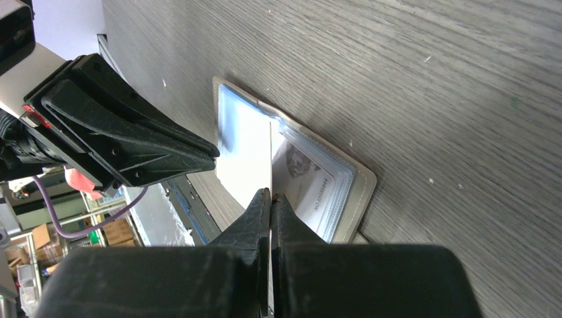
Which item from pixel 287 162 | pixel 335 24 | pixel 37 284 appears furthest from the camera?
pixel 37 284

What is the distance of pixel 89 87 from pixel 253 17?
0.435 ft

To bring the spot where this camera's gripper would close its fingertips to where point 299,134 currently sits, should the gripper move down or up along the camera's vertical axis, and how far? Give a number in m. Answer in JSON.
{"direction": "up", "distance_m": 0.035}

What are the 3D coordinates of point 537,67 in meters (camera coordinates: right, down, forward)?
(0.082, -0.030, 0.089)

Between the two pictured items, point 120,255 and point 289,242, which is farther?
point 289,242

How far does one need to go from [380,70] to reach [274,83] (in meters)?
0.080

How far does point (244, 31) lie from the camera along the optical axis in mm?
206

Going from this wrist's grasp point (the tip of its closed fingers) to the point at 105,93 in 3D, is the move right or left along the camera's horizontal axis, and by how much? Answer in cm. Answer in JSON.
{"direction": "left", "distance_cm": 12.7}

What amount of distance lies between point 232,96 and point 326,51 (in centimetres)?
9.1

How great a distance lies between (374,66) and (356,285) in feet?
0.402

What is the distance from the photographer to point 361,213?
157 millimetres

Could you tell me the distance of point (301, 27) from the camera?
16.2cm

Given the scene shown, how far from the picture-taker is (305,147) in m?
0.172

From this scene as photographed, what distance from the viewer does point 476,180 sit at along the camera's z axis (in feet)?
0.362

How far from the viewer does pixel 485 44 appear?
0.320 feet

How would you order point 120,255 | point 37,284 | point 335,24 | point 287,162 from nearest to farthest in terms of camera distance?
point 120,255 → point 335,24 → point 287,162 → point 37,284

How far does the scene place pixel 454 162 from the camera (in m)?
0.115

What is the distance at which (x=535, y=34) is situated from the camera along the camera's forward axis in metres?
0.087

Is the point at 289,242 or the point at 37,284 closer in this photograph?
the point at 289,242

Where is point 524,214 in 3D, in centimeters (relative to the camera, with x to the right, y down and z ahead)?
(8.8, 1.9, 10.1)

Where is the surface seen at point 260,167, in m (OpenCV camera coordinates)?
(-0.013, 0.003, 0.214)

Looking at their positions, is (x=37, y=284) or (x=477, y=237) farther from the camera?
(x=37, y=284)

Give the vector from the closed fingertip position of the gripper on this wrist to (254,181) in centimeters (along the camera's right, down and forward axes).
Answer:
(-1.5, -0.3, 7.8)

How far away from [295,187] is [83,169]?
17.3cm

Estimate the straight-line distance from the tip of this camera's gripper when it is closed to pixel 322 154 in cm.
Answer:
3.9

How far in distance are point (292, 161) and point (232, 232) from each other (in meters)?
0.097

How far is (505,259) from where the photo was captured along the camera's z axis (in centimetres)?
11.0
